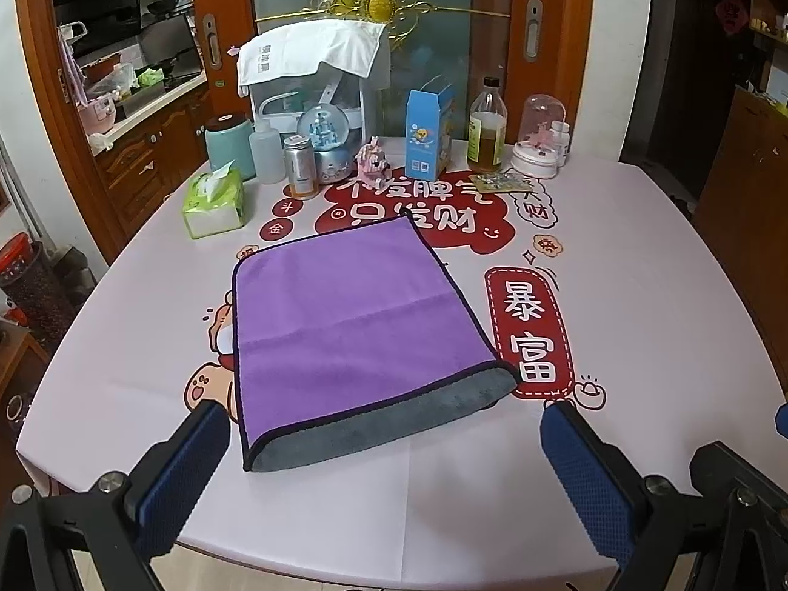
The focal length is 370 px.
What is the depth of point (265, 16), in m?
0.687
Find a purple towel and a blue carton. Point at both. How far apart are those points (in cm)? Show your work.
Purple towel: at (360, 348), depth ≈ 42.4 cm
Blue carton: at (428, 104), depth ≈ 58.6 cm
Gap across the image ≈ 40.9 cm
Depth gap = 58.6 - 42.4 = 16.2 cm
Straight-line distance = sqrt(gap across the image^2 + depth gap^2) = sqrt(40.9^2 + 16.2^2) = 44.0 cm
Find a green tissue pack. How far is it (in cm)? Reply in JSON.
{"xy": [213, 208], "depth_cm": 56.8}
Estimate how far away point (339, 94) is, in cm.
68.4
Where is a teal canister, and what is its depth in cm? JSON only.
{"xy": [226, 134], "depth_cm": 64.5}
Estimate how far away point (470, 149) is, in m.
0.706
